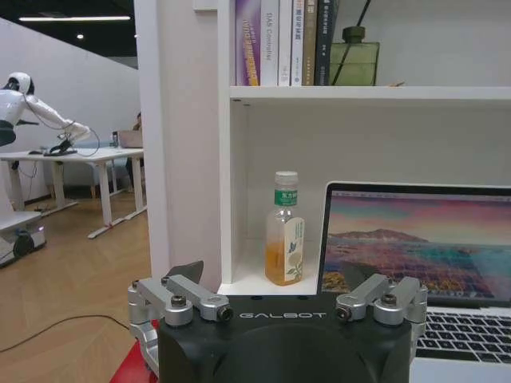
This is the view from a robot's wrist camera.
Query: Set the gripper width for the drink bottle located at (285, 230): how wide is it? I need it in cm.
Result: 6.9 cm.
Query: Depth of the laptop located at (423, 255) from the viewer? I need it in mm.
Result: 455 mm.
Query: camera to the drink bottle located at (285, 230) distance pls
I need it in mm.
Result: 542 mm.
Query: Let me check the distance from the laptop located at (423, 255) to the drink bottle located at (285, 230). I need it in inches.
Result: 8.4 in.
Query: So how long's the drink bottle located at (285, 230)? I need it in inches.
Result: 8.1 in.
